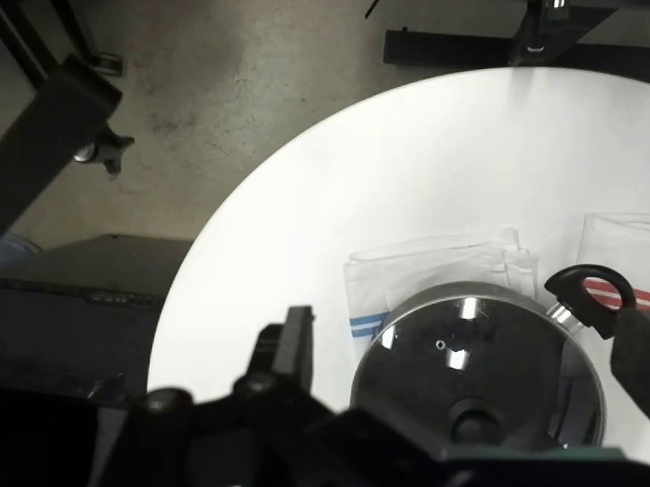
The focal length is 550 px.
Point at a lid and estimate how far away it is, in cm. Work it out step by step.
Position in the image: (491, 341)
Edge pixels: (357, 367), (592, 365)
Span in the image = √((592 - 357)² + (367 - 365)²) = 235 px
True span ≈ 23.1 cm
Distance = focal length · true span / span in the image = 550 · 23.1 / 235 = 54.1 cm
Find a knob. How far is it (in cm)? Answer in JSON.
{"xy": [477, 425], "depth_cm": 50.3}
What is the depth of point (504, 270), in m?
0.63
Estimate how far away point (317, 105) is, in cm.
153.6
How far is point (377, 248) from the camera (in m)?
0.66
